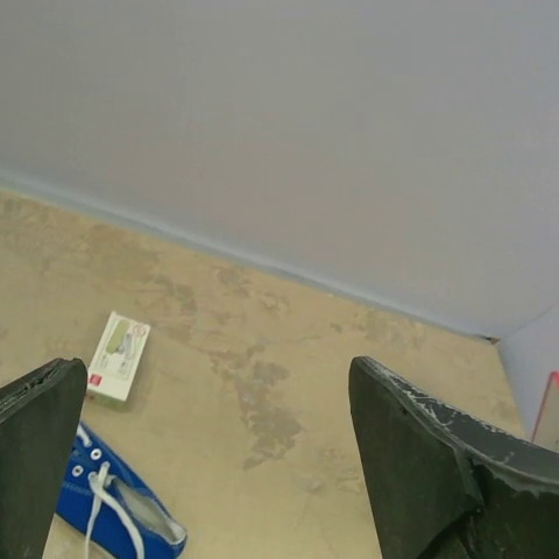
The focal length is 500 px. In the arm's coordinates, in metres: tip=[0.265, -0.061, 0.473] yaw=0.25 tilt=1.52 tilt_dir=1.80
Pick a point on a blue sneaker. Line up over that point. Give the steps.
Blue sneaker: at (135, 530)
Going straight down, the gripper lands: below the picture
Gap right in the picture ≈ 0.084 m
Gap up in the picture ≈ 0.052 m
Picture right, in the arm's axes = (cos(yaw), sin(yaw)) = (cos(0.25), sin(0.25)) = (0.969, 0.247)
Picture up, in the arm's axes = (-sin(yaw), cos(yaw)) = (-0.247, 0.969)
Move = gap right × picture right + gap up × picture up = 0.084 × (0.969, 0.247) + 0.052 × (-0.247, 0.969) = (0.069, 0.071) m
Goal = tip + move = (0.265, -0.061) + (0.069, 0.071) = (0.334, 0.010) m
Distance to move = √(0.069² + 0.071²) = 0.099 m
Already lined up (within 0.02 m)? 0.099 ≥ 0.02, so no
